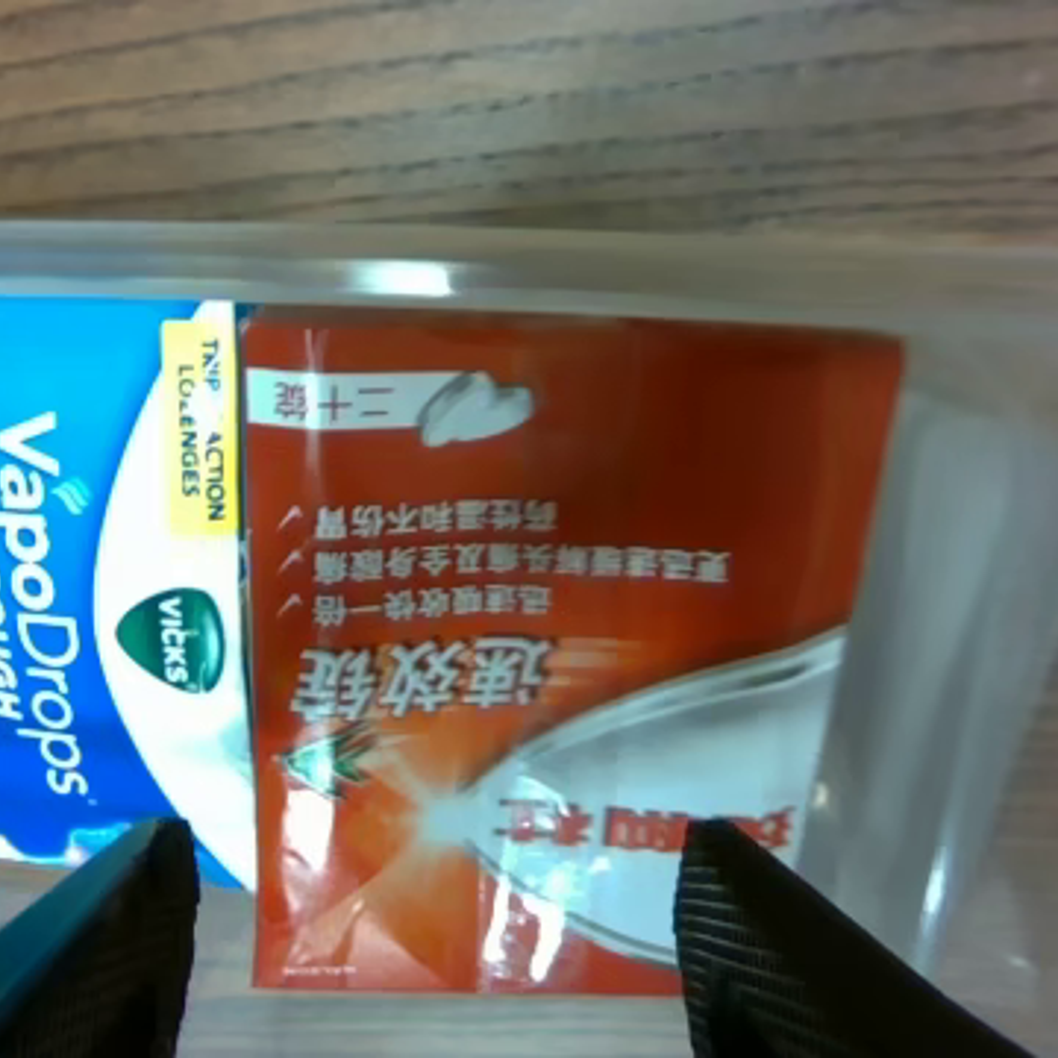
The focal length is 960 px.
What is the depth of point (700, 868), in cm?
8.6
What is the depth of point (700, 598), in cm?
12.0
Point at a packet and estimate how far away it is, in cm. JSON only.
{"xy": [562, 495], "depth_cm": 11.5}
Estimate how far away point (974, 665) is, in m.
0.18
